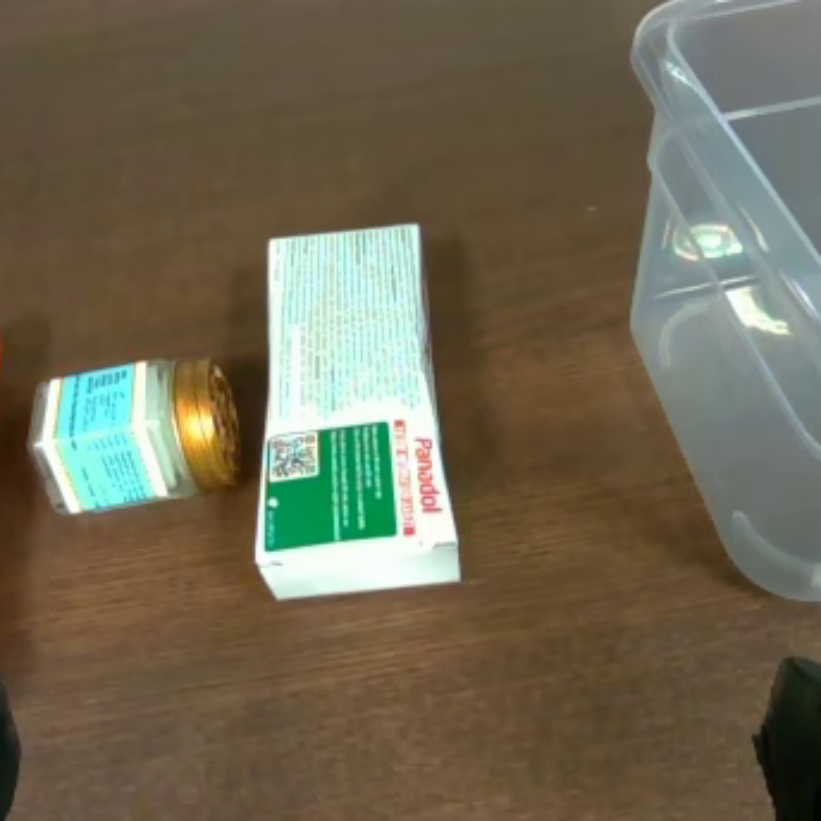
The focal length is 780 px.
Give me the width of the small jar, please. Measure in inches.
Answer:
1.5 inches.
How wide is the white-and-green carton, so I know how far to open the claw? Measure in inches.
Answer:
1.8 inches.
